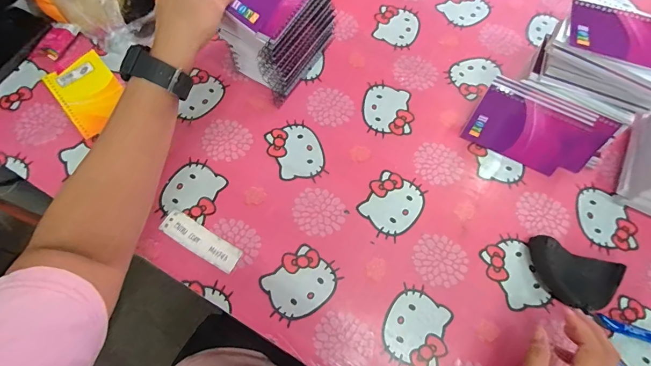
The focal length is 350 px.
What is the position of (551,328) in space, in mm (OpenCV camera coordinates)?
(259, 167, 406)

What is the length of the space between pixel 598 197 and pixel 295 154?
0.410m

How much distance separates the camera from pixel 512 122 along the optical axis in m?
0.467

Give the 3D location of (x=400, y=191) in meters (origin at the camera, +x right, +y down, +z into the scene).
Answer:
(0.099, 0.012, 0.467)

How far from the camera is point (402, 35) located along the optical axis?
0.564 meters

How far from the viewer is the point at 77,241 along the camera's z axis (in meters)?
0.316

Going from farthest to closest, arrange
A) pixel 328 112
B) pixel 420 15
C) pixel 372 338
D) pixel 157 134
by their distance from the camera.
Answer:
pixel 420 15, pixel 328 112, pixel 372 338, pixel 157 134

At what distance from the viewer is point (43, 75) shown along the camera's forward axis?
519 mm

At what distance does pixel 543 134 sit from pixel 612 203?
13.4 centimetres

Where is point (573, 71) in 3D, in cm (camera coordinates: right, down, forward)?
(30.0, -13.5, 42.8)

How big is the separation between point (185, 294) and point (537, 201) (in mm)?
1164

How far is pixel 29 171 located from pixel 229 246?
28.2 centimetres

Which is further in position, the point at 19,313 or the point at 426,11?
the point at 426,11

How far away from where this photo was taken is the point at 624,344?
0.405 m

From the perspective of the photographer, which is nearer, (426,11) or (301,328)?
(301,328)

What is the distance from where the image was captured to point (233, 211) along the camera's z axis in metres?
0.450

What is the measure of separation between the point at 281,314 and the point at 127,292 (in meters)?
1.018

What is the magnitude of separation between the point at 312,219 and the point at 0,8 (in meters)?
0.577

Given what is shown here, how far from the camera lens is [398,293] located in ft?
1.378

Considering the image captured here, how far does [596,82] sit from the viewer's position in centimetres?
42.4

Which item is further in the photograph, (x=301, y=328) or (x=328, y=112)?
(x=328, y=112)

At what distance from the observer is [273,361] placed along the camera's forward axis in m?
0.474

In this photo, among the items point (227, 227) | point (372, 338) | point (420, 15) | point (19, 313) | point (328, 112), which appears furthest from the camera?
point (420, 15)
